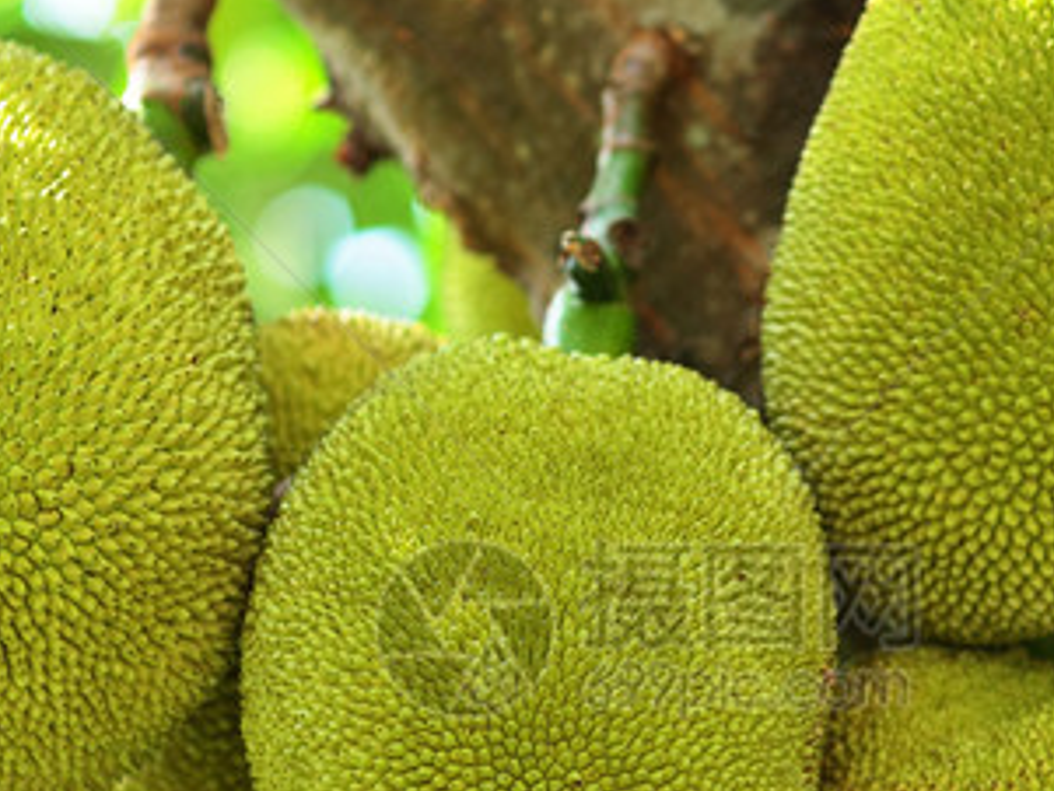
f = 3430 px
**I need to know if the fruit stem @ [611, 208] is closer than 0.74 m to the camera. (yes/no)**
no

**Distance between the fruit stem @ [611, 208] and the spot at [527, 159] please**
0.13 m

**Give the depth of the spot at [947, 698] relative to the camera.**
1.25 m

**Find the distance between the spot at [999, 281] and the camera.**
1.22 m

